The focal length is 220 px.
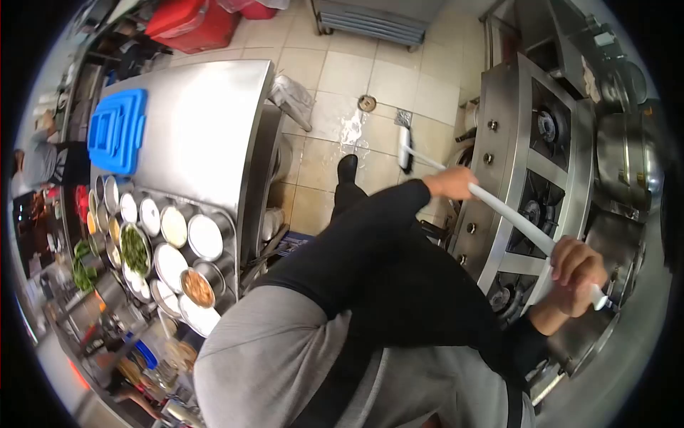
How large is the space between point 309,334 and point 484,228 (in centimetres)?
76.5

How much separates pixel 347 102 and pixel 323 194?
58.9cm

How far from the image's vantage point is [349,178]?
127.4 centimetres

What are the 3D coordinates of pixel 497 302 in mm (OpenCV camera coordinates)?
(672, 371, 732)

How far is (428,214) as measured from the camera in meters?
1.367

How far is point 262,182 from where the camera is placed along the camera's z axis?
0.763 meters

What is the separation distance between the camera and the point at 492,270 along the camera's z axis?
2.042 feet

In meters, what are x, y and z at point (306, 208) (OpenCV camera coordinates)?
(-0.229, -0.057, 1.369)

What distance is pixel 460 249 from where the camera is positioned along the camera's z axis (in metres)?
0.831

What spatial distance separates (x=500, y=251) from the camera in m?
0.612

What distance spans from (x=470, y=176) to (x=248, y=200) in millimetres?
690

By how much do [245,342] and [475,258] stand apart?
0.810 meters

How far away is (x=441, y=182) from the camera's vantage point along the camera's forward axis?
443 mm

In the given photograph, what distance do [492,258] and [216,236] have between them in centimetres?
80.9

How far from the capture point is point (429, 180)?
450mm

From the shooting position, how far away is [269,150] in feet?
2.400

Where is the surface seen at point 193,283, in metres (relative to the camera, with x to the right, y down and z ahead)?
(-0.342, 0.152, 0.401)

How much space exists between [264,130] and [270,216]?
0.571 metres
